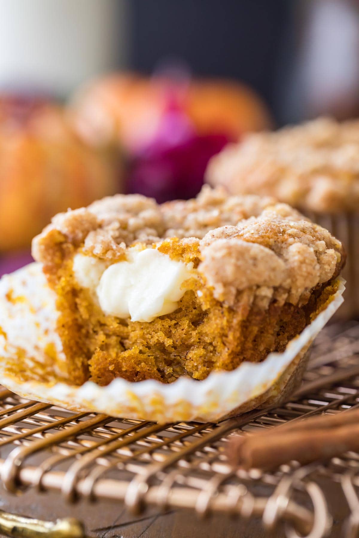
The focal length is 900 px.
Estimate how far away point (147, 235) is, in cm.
21.7
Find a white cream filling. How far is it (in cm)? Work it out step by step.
Location: (135, 283)
Opposite edges: (76, 277), (184, 287)
Apparent span = sqrt((184 - 76)^2 + (287 - 277)^2) = 108 px
Physical span: about 2.5 cm
Depth = focal length * physical span / apparent span = 900 * 2.5 / 108 = 20.8 cm
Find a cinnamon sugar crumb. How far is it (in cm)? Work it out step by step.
Location: (216, 236)
Opposite edges: (52, 221), (340, 255)
Apparent span = sqrt((340 - 52)^2 + (255 - 221)^2) = 290 px
Physical span: about 6.8 cm
Depth = focal length * physical span / apparent span = 900 * 6.8 / 290 = 21.1 cm
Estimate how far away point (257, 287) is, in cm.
19.4
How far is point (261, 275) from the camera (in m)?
0.191
